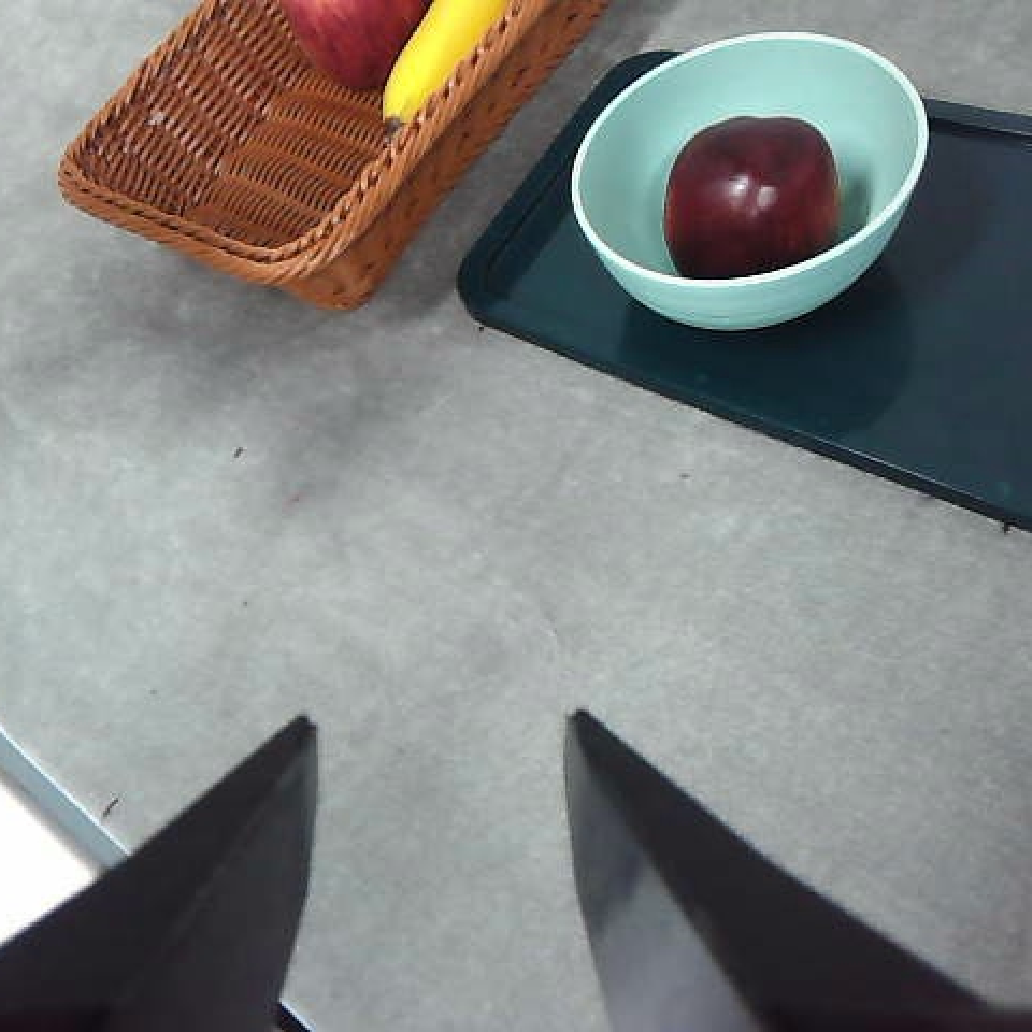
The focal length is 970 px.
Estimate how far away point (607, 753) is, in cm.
10.8
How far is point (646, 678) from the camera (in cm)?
32.4
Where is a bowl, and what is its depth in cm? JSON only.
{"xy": [637, 235], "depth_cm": 38.6}
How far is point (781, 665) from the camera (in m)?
0.31
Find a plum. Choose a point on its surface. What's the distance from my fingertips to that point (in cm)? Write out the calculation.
Where the fingertips would meet: at (444, 746), depth ≈ 12.3 cm
Plum: at (751, 194), depth ≈ 33.3 cm
Ahead = object depth - fingertip depth = 33.3 - 12.3 = 21.0 cm
Right of the fingertips ≈ 10.7 cm
Down from the fingertips ≈ -13.9 cm
Straight-line distance = √(ahead² + right² + down²) = √(21.0² + 10.7² + (-13.9)²) = 27.4 cm
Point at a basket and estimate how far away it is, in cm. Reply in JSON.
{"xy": [269, 173], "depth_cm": 50.8}
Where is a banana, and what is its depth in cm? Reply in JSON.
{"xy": [435, 48], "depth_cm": 43.8}
